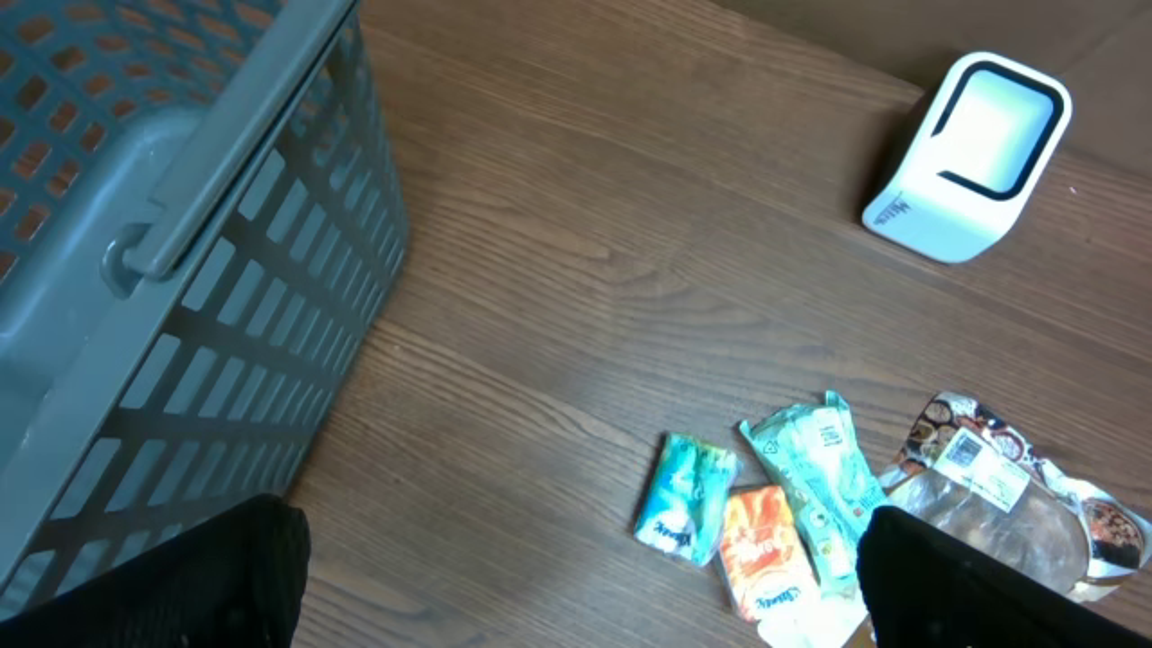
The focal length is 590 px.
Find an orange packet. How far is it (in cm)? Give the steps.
Position in the image: (762, 548)
Edges: (723, 565), (798, 539)
Size in pixels = sqrt((798 - 723)^2 + (565 - 539)^2) = 79 px
Real size: about 5.1 cm
Distance = focal length * real size / size in pixels = 590 * 5.1 / 79 = 38.1 cm
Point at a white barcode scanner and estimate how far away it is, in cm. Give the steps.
Position in the image: (945, 207)
Edges: (918, 128), (1028, 193)
Size in pixels = sqrt((1028 - 918)^2 + (193 - 128)^2) = 128 px
Real size: about 8.8 cm
Distance = focal length * real size / size in pixels = 590 * 8.8 / 128 = 40.6 cm
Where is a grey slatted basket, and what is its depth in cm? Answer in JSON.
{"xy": [206, 224], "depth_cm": 16.2}
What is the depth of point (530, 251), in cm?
45.2
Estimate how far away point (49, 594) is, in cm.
18.2
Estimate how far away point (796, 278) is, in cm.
45.7
